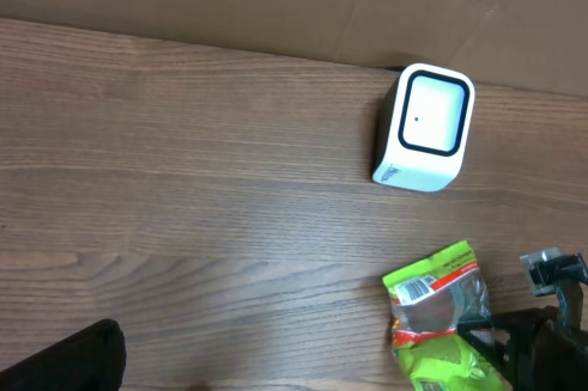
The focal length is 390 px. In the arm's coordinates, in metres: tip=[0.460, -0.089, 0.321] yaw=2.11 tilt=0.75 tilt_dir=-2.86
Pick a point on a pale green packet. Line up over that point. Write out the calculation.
Pale green packet: at (437, 288)
Where the gripper would land: (247, 319)
Offset right in the image: about 0.198 m
Offset up in the image: about 0.033 m
Image right, in the arm's axes = (cos(yaw), sin(yaw)) = (cos(2.11), sin(2.11)) = (-0.513, 0.858)
Image up, in the arm's axes = (-sin(yaw), cos(yaw)) = (-0.858, -0.513)
Move = offset right * image right + offset up * image up = 0.198 * (-0.513, 0.858) + 0.033 * (-0.858, -0.513) = (-0.130, 0.153) m
Target = tip + move = (0.460, -0.089) + (-0.130, 0.153) = (0.330, 0.064) m
Length of the move = sqrt((-0.130)^2 + 0.153^2) = 0.201 m
Lined up before the move (within 0.02 m)? 0.201 >= 0.02, so no
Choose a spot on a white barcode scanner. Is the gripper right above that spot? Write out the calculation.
White barcode scanner: at (424, 122)
Where the gripper would land: (247, 319)
Offset right in the image: about 0.170 m
Offset up in the image: about 0.205 m
Image right, in the arm's axes = (cos(yaw), sin(yaw)) = (cos(2.11), sin(2.11)) = (-0.513, 0.858)
Image up, in the arm's axes = (-sin(yaw), cos(yaw)) = (-0.858, -0.513)
Move = offset right * image right + offset up * image up = 0.170 * (-0.513, 0.858) + 0.205 * (-0.858, -0.513) = (-0.263, 0.041) m
Target = tip + move = (0.460, -0.089) + (-0.263, 0.041) = (0.197, -0.048) m
Length of the move = sqrt((-0.263)^2 + 0.041^2) = 0.266 m
Lined up (within 0.02 m)? 0.266 >= 0.02, so no
